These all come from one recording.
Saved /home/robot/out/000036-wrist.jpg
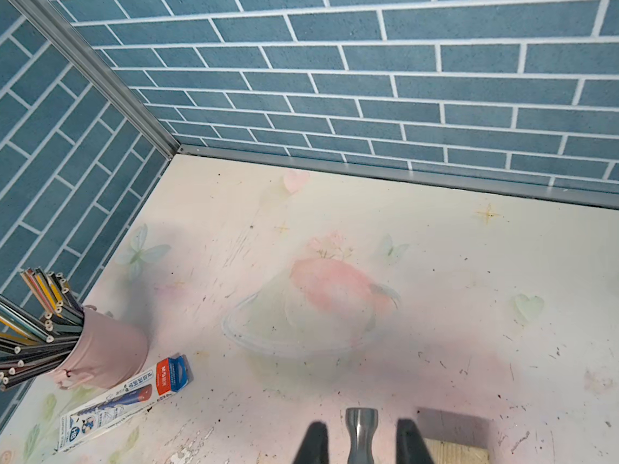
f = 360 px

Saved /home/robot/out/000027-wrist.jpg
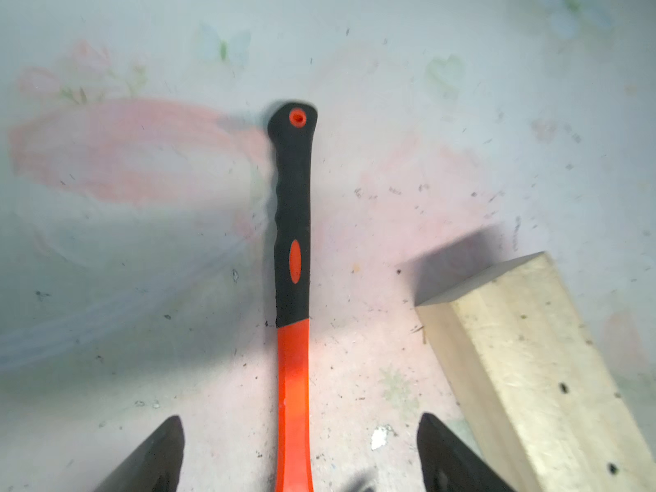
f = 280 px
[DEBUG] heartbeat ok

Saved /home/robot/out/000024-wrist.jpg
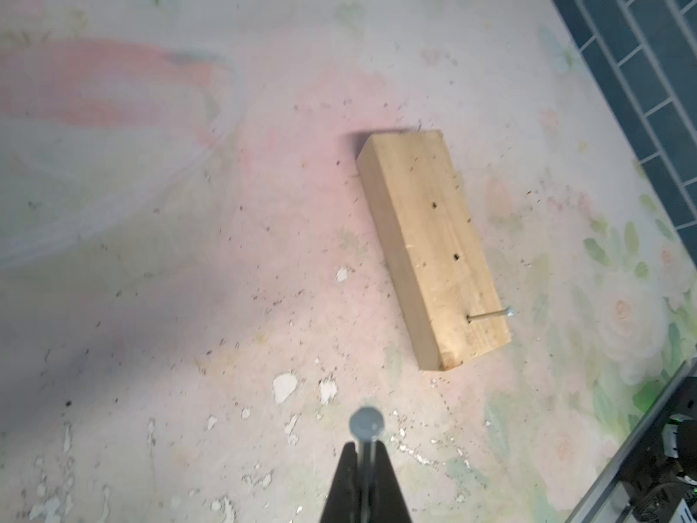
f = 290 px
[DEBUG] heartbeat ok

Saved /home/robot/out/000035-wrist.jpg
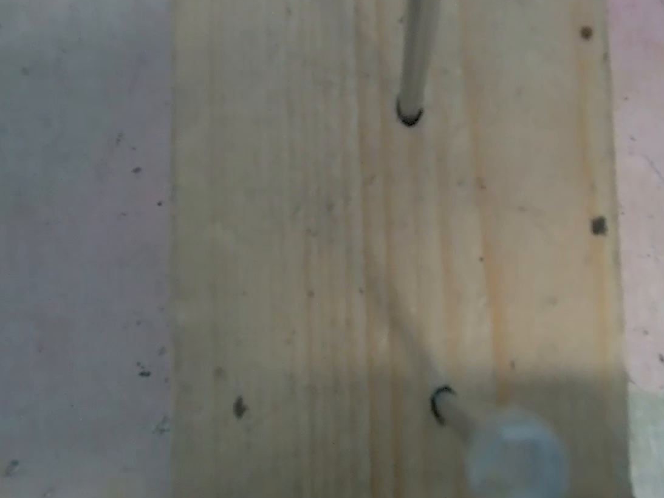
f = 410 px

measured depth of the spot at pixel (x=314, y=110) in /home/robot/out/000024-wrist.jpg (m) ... 0.30
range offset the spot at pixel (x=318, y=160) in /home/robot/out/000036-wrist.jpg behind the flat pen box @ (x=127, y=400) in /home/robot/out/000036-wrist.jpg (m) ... 0.12
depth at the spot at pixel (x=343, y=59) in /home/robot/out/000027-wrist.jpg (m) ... 0.24
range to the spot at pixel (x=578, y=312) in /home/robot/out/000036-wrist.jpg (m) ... 0.41
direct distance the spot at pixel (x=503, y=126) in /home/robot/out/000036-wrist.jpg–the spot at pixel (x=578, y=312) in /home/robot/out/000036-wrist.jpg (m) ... 0.24
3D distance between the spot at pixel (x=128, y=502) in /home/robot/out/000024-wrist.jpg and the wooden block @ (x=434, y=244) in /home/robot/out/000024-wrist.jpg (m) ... 0.27
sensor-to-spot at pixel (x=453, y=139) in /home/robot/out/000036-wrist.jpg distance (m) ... 0.52
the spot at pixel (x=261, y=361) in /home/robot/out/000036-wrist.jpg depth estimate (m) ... 0.53
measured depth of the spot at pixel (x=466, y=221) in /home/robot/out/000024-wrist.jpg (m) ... 0.27
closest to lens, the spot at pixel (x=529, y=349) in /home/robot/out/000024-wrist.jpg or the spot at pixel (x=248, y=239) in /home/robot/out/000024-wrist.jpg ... spot at pixel (x=248, y=239) in /home/robot/out/000024-wrist.jpg
